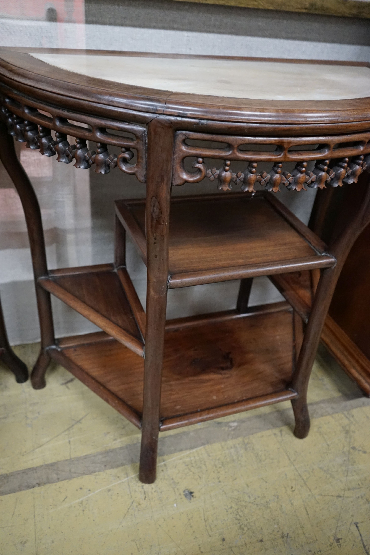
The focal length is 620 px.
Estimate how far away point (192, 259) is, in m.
1.268
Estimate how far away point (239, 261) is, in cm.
127.8
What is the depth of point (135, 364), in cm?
160.8
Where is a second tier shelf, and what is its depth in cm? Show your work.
Pixel: (228, 237)
Endpoints: (125, 229), (325, 246)
Size in the image = √((325 - 125)² + (246 - 229)²) = 201 px
Real size ≈ 44.0 cm
Depth = focal length · real size / size in the image = 620 · 44.0 / 201 = 135.7 cm
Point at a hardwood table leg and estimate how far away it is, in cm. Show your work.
Pixel: (155, 286)
Endpoints: (150, 480), (161, 117)
Size in the image = √((161 - 150)² + (480 - 117)²) = 363 px
Real size ≈ 68.7 cm
Depth = focal length · real size / size in the image = 620 · 68.7 / 363 = 117.3 cm
